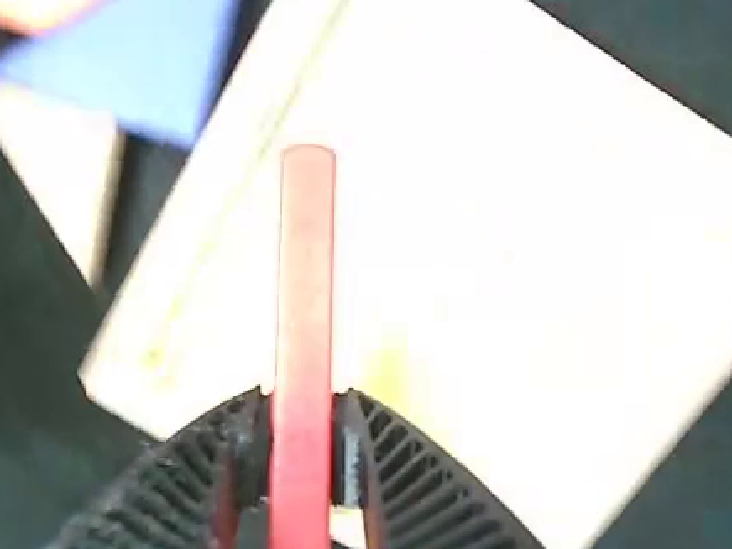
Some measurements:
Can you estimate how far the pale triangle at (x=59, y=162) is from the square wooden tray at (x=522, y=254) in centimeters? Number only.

10.3

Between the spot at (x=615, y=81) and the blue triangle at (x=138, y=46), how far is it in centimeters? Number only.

9.8

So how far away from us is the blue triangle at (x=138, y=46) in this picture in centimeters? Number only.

15.7

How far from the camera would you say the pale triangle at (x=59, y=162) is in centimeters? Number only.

16.4

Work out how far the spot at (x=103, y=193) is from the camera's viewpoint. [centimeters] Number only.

16.5

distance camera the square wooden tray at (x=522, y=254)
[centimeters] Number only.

17.1

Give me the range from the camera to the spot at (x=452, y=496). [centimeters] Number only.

10.5

